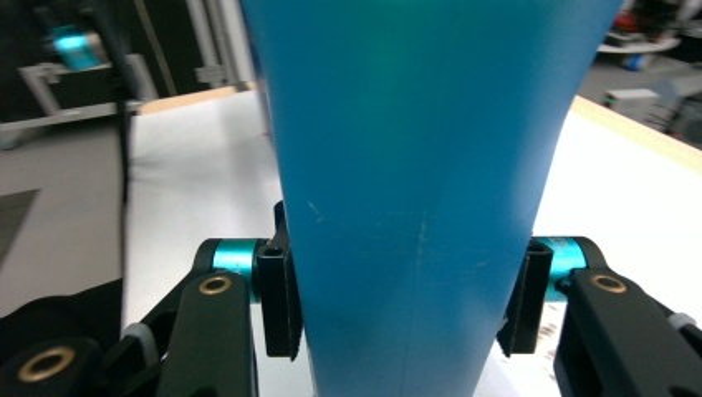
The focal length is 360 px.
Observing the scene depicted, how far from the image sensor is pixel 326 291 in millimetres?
67

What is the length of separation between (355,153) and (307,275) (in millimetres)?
29

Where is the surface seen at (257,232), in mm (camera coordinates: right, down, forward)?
(-77, 28, 299)

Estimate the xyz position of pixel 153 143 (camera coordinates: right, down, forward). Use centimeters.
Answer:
(-22.8, -6.5, 41.4)

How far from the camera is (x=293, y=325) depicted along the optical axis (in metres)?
0.087

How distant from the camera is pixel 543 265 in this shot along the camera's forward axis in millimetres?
79

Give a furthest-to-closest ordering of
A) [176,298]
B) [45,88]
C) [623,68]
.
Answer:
[623,68] → [45,88] → [176,298]

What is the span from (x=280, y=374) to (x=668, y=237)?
312 millimetres

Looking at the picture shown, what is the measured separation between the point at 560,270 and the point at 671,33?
3.587 metres

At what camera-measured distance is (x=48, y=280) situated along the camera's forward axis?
1150 millimetres

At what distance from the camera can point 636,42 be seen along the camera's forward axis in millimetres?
2681

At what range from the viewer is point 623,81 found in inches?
95.33

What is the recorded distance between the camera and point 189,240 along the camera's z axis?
29.5 centimetres

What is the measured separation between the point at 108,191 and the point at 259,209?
4.972ft

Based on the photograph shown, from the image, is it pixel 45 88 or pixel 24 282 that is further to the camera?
pixel 45 88

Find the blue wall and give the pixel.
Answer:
(431, 166)

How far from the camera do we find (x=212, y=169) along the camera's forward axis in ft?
1.218

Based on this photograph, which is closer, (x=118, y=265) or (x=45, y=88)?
(x=118, y=265)
